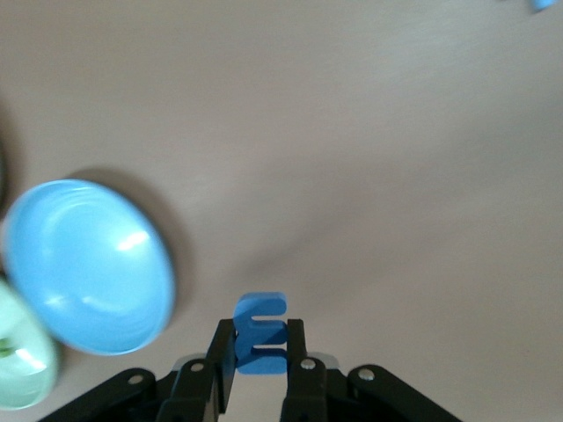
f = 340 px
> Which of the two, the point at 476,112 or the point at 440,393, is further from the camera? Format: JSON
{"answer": "point at 440,393"}
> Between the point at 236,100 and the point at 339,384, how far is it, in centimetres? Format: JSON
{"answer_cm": 23.3}
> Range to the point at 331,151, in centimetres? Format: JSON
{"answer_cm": 27.6}
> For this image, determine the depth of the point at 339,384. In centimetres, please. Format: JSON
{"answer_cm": 11.3}
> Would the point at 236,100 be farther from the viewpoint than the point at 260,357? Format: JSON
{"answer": true}
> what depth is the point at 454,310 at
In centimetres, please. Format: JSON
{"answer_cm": 29.1}
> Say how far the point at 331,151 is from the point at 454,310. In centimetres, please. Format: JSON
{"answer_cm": 17.3}
